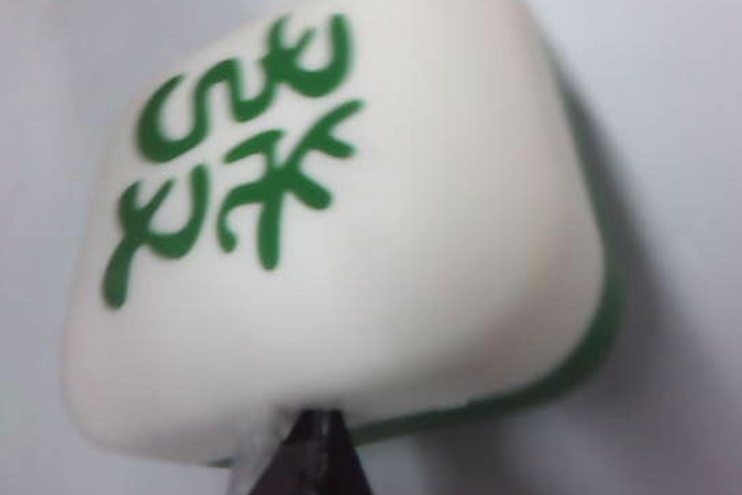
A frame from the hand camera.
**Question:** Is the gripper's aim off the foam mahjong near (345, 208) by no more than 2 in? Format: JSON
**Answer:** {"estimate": true}

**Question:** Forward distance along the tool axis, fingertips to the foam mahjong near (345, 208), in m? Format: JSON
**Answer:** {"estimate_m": 0.02}

